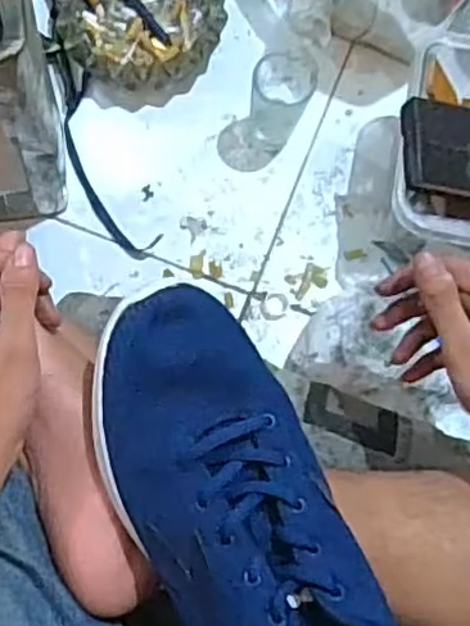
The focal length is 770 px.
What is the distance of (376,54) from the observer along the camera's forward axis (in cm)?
71.0

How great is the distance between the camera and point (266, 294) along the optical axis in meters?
0.640

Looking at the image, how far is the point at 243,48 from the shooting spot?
0.701 meters

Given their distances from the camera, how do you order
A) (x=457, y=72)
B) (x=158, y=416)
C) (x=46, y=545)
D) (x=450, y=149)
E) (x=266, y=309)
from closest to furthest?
(x=158, y=416)
(x=46, y=545)
(x=450, y=149)
(x=266, y=309)
(x=457, y=72)

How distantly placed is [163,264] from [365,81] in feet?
0.832

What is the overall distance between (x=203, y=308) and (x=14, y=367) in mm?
109

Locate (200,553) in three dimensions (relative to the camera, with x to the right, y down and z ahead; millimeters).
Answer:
(-19, 122, 399)

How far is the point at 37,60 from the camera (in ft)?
1.517

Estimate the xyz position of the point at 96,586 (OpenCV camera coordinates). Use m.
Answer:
(-0.079, 0.155, 0.439)

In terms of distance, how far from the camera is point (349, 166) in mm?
681

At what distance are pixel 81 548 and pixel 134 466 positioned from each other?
0.067 metres

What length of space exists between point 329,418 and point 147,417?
202mm

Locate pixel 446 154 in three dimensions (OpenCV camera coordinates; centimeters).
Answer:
(14.9, -11.4, 56.6)

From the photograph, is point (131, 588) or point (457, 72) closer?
point (131, 588)

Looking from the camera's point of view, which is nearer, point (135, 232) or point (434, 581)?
point (434, 581)

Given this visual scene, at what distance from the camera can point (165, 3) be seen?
67.7 centimetres

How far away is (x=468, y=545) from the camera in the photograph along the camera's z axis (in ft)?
1.539

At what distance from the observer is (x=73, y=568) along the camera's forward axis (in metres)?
0.441

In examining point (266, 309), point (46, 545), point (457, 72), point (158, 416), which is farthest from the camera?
point (457, 72)

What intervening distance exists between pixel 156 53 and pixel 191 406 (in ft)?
1.255

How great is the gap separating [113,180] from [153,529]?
337 mm

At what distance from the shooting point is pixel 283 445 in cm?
40.9

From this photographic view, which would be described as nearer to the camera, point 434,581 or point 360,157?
point 434,581
